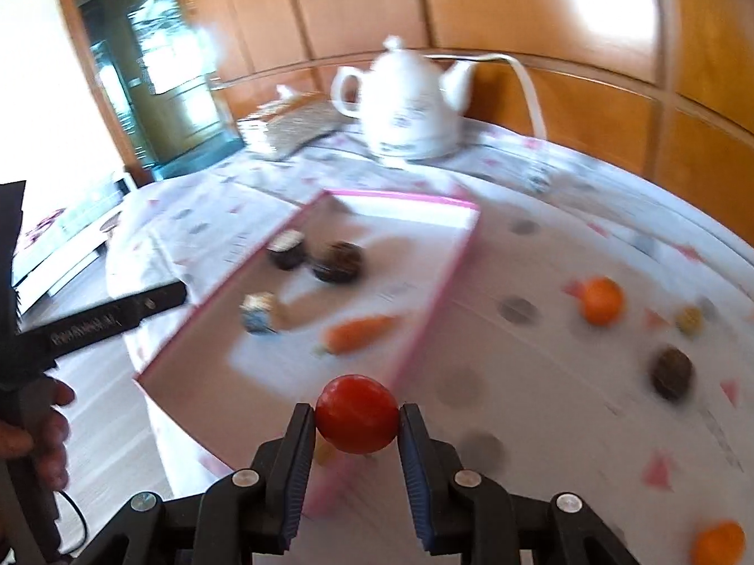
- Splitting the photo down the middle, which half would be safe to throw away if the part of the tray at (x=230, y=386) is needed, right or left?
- right
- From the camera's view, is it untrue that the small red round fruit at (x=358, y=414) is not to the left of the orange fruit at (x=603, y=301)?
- yes
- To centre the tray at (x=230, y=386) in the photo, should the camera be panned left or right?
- left
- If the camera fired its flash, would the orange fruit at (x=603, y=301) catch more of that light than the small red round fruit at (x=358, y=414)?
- no
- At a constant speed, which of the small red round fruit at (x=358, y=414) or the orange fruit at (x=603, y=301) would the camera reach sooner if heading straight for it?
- the small red round fruit
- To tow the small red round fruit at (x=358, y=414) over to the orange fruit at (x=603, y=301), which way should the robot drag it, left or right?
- right
